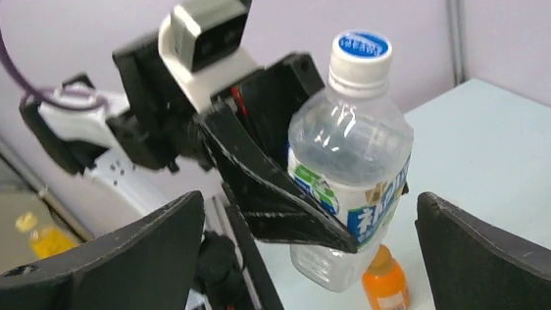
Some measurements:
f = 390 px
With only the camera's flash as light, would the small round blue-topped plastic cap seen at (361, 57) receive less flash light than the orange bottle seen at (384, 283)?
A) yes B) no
B)
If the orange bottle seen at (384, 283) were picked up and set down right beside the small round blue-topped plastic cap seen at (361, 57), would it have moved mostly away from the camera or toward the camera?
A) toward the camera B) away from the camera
A)
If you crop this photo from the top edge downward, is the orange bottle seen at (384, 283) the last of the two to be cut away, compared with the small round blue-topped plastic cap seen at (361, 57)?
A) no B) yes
B)
